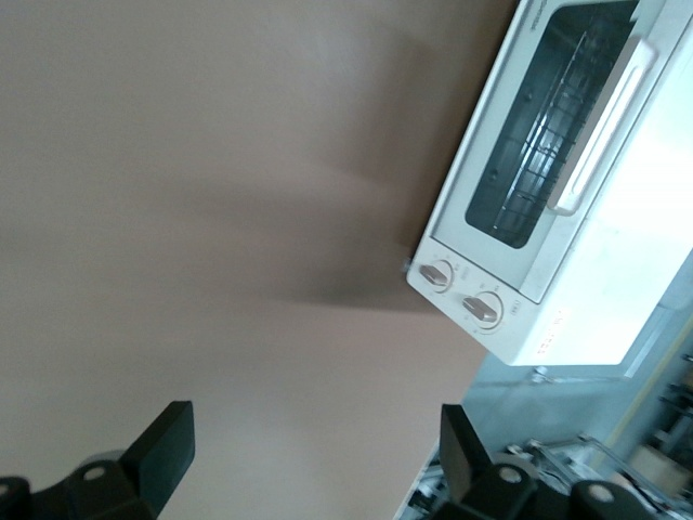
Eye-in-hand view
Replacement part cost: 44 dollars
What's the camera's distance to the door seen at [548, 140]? 499 mm
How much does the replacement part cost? The replacement part costs 44 dollars.
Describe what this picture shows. A white toaster oven with two knobs sits on a plain pale surface, seen at a tilt, with two black gripper fingers at the bottom edge and some metal equipment in the background at the lower right.
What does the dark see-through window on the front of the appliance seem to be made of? It seems to be made of glass.
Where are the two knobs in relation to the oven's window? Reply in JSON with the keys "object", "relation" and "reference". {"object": "two knobs", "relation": "next to", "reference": "oven window"}
